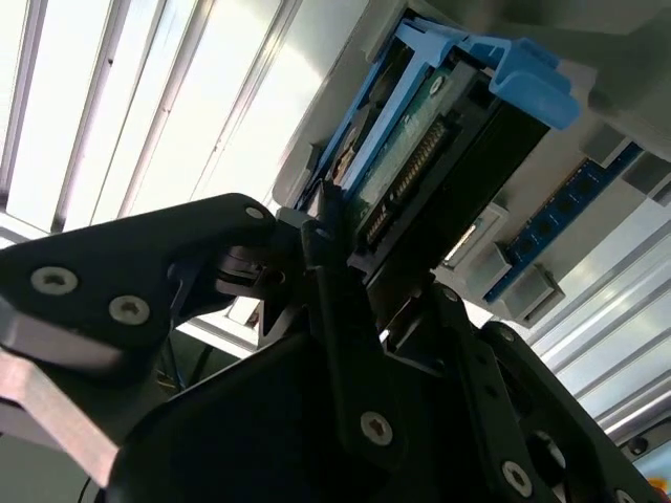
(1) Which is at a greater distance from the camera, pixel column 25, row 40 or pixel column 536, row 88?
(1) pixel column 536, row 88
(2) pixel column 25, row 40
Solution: 2
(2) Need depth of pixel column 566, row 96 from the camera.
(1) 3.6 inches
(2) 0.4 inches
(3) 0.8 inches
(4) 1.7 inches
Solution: 1
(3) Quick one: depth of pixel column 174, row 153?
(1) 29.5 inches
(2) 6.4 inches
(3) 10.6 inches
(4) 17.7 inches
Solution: 3
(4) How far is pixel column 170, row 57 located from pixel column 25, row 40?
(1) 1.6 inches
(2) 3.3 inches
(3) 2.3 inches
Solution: 2
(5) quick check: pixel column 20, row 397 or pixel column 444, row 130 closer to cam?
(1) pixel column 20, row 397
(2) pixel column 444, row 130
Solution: 1
